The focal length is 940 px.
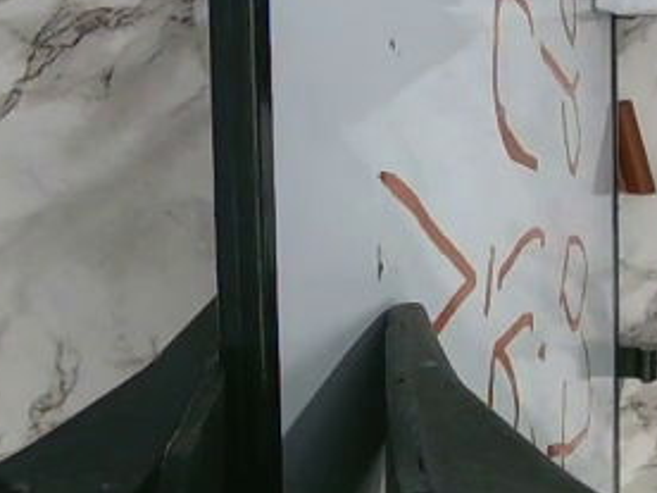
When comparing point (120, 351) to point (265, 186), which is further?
point (120, 351)

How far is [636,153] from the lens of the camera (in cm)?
39.0

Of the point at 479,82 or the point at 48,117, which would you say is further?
the point at 48,117

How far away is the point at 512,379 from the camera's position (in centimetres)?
22.1

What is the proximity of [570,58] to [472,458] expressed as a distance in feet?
0.725

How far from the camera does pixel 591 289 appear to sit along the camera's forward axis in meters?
0.326

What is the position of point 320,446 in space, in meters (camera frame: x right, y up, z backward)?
(-0.001, -0.025, -0.119)

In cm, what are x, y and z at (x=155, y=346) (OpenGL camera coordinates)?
(-5.9, -3.4, -32.6)

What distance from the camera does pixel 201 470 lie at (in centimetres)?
9.7

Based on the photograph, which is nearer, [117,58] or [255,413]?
[255,413]

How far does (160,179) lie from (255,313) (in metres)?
0.224

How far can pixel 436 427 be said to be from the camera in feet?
0.313

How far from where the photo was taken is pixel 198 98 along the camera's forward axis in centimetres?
32.4

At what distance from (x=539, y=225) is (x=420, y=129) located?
98mm

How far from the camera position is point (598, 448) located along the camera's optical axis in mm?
341

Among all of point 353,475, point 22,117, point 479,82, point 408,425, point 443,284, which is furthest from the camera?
point 22,117

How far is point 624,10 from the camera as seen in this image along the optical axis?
0.344 m

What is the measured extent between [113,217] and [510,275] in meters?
0.153

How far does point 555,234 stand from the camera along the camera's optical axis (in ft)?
0.874

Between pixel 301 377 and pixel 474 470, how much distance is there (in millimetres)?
34

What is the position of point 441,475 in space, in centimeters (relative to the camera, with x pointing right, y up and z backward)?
(1.0, -2.0, -8.3)

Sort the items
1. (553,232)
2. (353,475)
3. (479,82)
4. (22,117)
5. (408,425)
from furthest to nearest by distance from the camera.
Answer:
(22,117), (553,232), (479,82), (353,475), (408,425)

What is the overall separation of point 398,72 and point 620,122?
0.264 metres
